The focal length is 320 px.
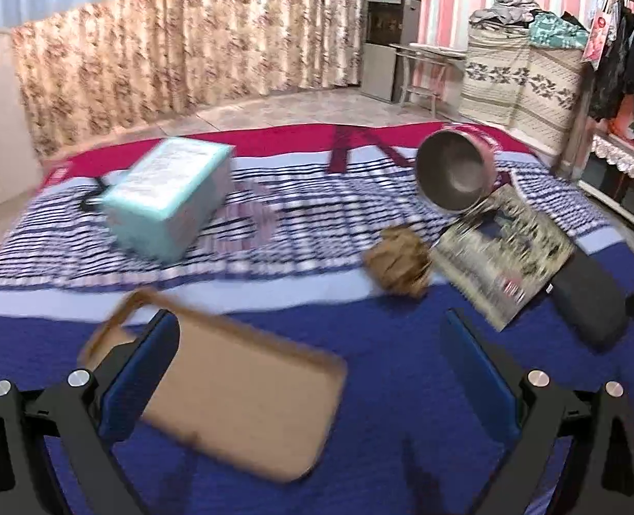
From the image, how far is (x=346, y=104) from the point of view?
227.0 centimetres

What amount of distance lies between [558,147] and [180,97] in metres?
2.533

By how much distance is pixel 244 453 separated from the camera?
0.431 ft

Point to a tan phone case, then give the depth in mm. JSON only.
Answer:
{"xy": [230, 402], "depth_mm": 153}

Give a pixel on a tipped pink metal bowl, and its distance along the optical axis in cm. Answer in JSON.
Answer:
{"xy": [455, 174], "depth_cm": 29.4}

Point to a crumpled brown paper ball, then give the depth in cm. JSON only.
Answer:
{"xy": [399, 264], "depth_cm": 19.9}

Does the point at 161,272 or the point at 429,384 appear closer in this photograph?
the point at 429,384

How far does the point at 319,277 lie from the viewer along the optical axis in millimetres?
225

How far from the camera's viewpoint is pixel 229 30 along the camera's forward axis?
5.863ft

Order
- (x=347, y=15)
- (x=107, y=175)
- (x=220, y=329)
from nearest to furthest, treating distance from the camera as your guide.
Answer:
(x=220, y=329) < (x=107, y=175) < (x=347, y=15)

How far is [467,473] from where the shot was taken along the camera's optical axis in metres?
0.122

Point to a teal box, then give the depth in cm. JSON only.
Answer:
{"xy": [169, 197], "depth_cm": 20.6}

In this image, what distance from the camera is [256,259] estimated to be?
22.7 cm

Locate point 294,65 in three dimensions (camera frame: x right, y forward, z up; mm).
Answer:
(-179, 2265, 1566)

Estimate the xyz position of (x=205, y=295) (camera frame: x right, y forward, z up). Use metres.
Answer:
(-0.073, 0.200, -0.026)

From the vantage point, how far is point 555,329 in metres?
0.187

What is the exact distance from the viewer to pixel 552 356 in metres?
0.170

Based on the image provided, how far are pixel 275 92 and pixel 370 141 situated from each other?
2.375 meters

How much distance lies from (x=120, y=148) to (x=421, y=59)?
95.46 inches

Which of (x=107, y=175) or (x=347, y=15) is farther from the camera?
(x=347, y=15)

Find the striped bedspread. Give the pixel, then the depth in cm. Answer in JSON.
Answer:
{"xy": [385, 478], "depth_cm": 12.6}

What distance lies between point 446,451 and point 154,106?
232.4 centimetres

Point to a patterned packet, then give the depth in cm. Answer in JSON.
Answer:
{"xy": [503, 251], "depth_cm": 22.0}
